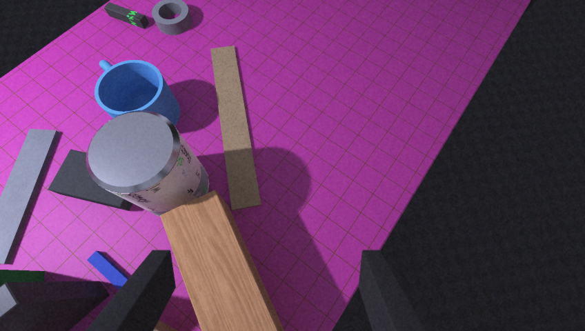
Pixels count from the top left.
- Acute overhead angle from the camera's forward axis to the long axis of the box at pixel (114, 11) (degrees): 72 degrees
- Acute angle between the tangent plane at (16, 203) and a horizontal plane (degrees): 0 degrees
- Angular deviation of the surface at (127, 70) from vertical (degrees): 0 degrees
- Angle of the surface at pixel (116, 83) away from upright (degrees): 0 degrees
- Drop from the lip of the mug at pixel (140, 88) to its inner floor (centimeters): 5.5 cm
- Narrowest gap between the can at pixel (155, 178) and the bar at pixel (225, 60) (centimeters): 2.1 cm
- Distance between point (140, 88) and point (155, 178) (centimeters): 19.7 cm
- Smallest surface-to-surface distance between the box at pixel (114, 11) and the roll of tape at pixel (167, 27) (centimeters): 1.1 cm
